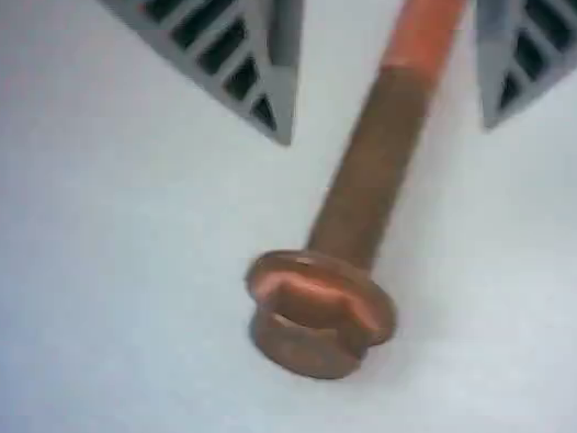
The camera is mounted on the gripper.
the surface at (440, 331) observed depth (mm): 211
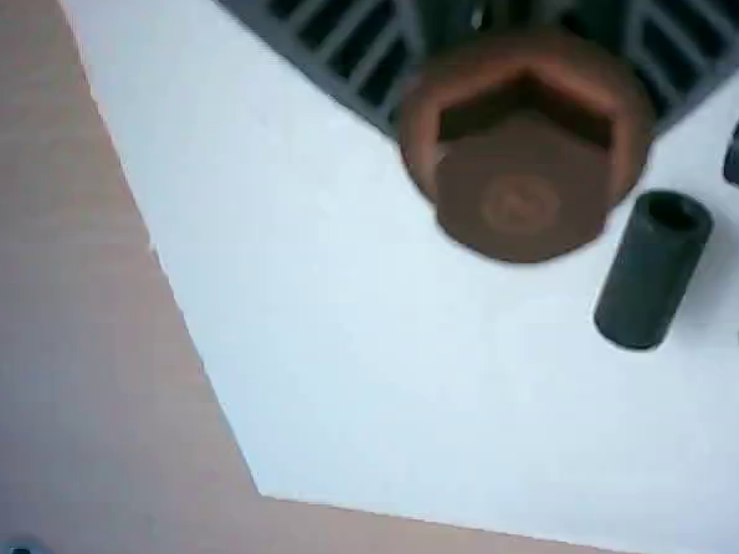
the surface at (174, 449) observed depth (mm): 223
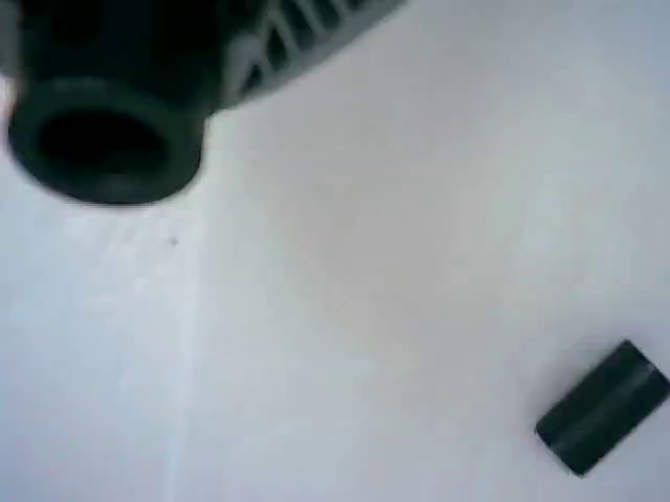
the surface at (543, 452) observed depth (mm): 217
